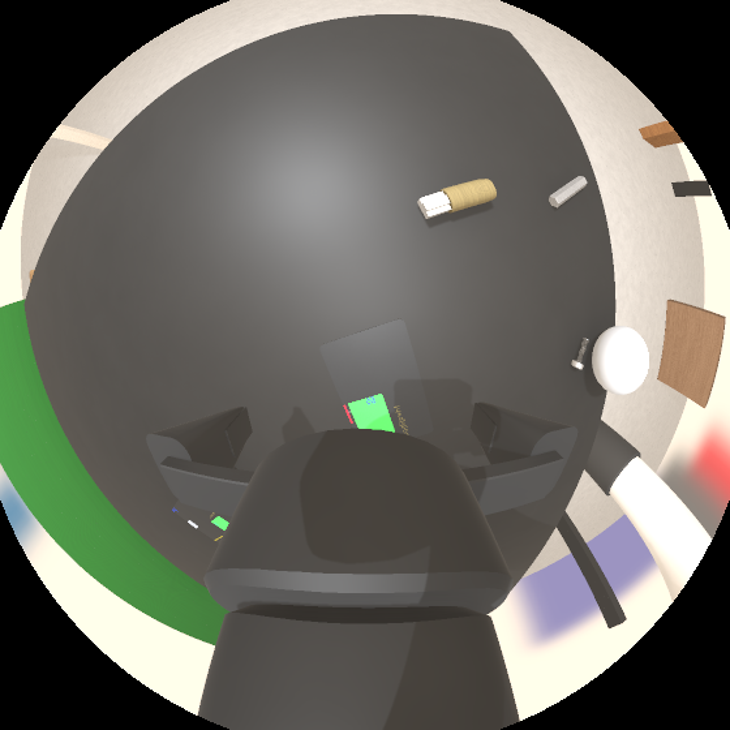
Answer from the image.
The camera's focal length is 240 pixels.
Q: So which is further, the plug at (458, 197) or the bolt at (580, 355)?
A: the bolt
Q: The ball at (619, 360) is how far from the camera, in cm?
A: 10.5 cm
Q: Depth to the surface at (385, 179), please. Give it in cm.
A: 11.2 cm
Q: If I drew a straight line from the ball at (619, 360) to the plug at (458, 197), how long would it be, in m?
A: 0.160 m
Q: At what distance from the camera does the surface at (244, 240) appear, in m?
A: 0.123 m
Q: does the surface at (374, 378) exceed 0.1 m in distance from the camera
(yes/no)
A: yes
